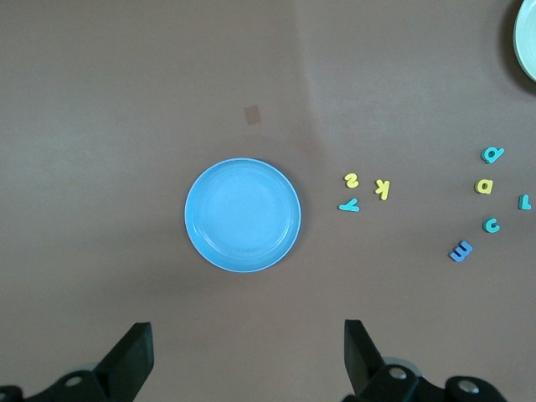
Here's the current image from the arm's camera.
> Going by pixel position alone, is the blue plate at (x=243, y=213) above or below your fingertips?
above
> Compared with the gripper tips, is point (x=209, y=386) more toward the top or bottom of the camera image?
bottom
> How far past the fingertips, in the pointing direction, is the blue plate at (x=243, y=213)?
approx. 41.0 cm
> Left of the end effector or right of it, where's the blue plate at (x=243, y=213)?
left
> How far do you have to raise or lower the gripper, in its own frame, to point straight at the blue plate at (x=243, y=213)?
up 1.2 cm
